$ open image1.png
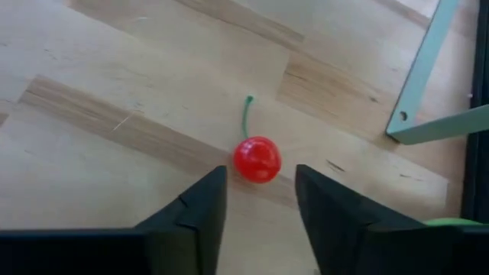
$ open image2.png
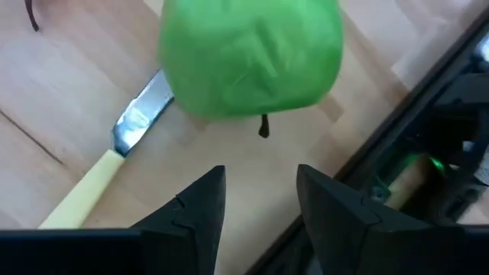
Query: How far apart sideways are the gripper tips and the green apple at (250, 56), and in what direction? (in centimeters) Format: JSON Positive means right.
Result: {"right_cm": -0.8}
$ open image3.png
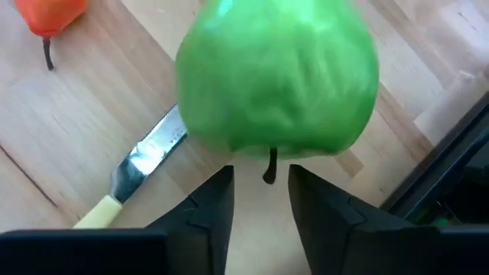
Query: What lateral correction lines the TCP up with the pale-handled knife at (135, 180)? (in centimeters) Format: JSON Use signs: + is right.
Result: {"right_cm": -6.6}
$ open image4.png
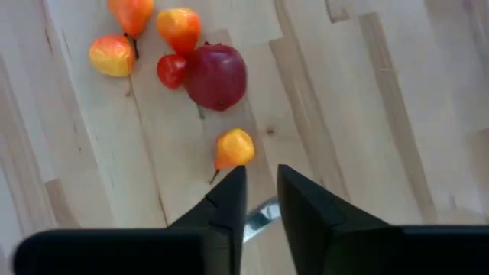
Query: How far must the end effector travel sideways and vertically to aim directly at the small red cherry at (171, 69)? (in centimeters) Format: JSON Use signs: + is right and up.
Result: {"right_cm": -6.4, "up_cm": 3.8}
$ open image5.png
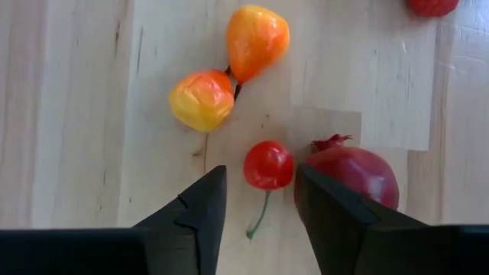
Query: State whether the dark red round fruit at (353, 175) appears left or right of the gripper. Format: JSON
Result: {"value": "right"}
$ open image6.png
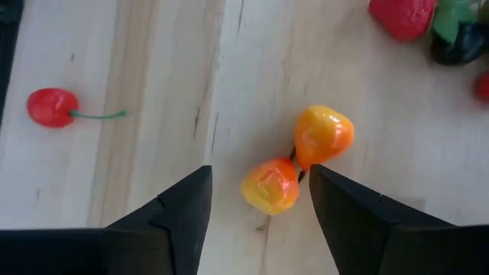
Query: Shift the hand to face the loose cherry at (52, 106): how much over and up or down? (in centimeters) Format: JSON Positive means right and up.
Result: {"right_cm": -12.3, "up_cm": 2.1}
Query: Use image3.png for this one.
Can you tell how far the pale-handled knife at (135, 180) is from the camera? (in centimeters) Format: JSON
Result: {"value_cm": 12.8}
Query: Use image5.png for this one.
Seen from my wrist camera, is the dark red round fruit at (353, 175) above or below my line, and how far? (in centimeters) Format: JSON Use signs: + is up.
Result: {"up_cm": 0.4}
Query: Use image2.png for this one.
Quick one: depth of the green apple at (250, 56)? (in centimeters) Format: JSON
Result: {"value_cm": 8.1}
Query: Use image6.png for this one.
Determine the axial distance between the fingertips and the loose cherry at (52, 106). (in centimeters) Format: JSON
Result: {"value_cm": 4.7}
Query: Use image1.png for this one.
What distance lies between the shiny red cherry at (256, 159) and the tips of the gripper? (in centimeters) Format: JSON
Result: {"value_cm": 2.4}
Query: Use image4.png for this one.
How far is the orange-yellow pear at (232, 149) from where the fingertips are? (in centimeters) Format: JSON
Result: {"value_cm": 7.6}
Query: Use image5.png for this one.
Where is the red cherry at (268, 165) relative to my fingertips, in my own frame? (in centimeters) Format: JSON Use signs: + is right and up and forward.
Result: {"right_cm": 0.2, "up_cm": 0.1, "forward_cm": 1.2}
